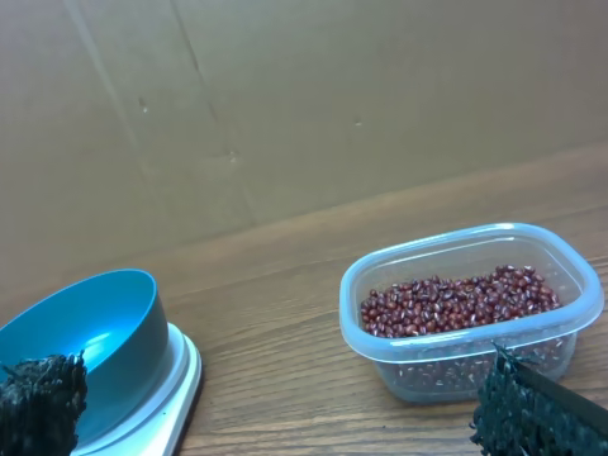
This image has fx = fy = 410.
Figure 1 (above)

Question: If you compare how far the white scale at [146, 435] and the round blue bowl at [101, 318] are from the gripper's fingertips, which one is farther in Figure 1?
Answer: The round blue bowl

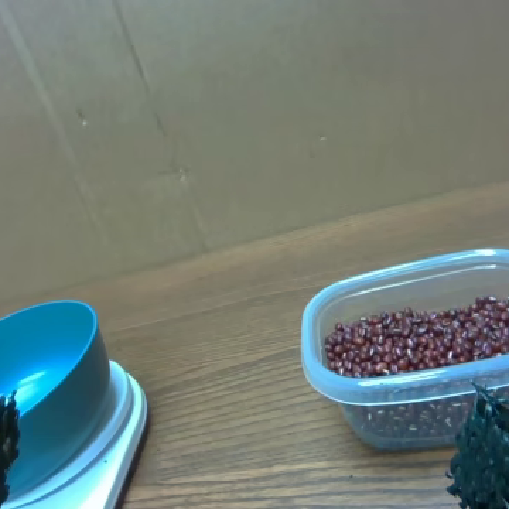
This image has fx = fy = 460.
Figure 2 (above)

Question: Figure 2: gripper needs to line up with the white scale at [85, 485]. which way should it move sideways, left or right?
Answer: Left

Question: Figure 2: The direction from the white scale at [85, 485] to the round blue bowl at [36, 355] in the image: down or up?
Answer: Up

